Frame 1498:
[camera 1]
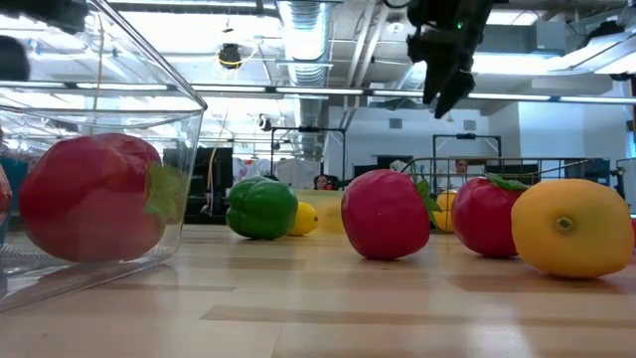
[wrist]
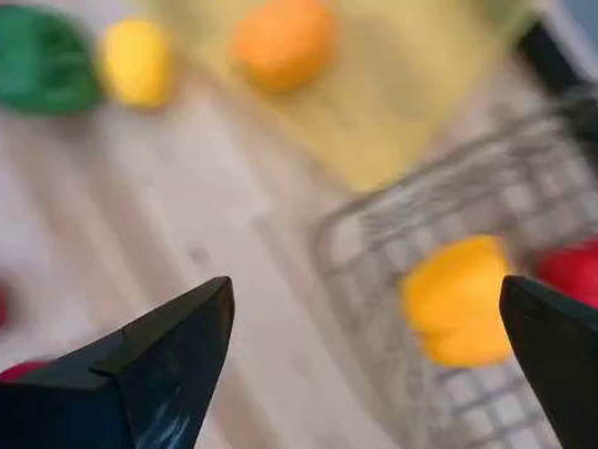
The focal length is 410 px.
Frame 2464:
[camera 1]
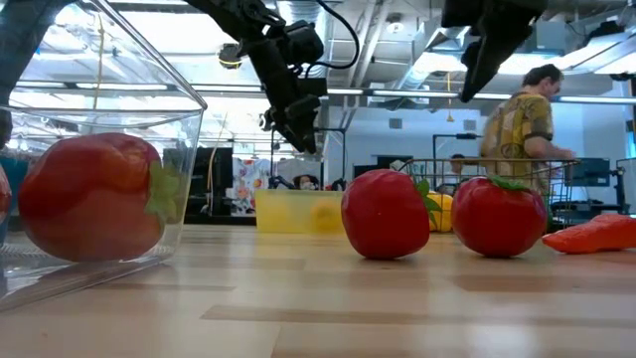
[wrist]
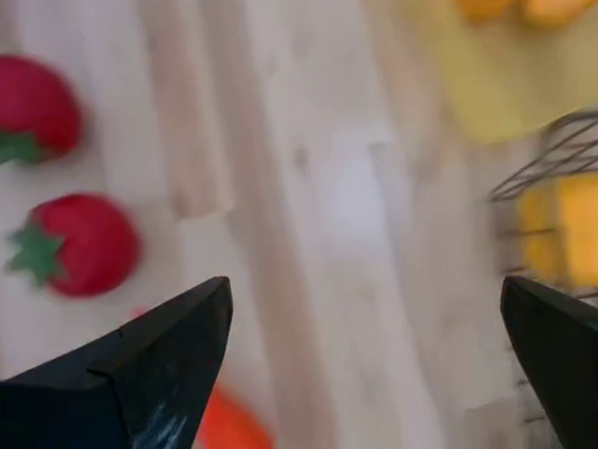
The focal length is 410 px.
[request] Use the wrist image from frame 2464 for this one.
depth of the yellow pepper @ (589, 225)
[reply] 23.5 cm
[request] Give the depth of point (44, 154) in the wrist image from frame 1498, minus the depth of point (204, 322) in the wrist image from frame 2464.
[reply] 26.6 cm
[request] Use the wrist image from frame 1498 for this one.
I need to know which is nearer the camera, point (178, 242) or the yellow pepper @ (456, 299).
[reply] The yellow pepper @ (456, 299)
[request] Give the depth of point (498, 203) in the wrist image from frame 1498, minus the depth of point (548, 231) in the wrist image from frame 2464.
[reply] 4.7 cm
